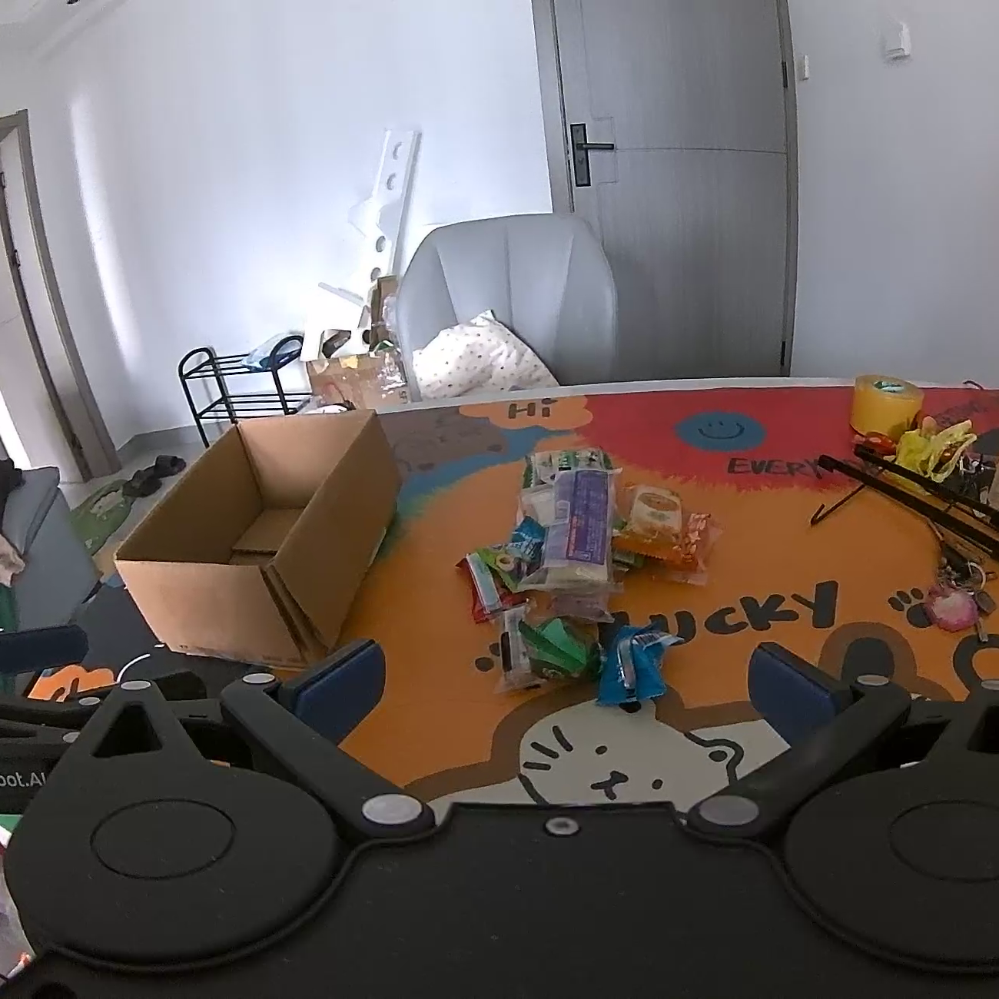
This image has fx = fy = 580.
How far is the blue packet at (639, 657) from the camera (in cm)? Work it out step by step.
Actual span ≈ 4.5 cm
Opposite edges: (635, 702), (643, 626)
Span in the image = √((643 − 635)² + (702 − 626)²) = 76 px
Distance = focal length × actual span / span in the image = 580 × 4.5 / 76 = 34.3 cm
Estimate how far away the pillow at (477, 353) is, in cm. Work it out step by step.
Actual span ≈ 24.6 cm
Opposite edges: (413, 360), (530, 348)
Span in the image = √((530 − 413)² + (360 − 348)²) = 118 px
Distance = focal length × actual span / span in the image = 580 × 24.6 / 118 = 120.9 cm
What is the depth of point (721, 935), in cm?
3.8
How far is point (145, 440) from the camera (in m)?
2.46
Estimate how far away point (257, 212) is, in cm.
184.4
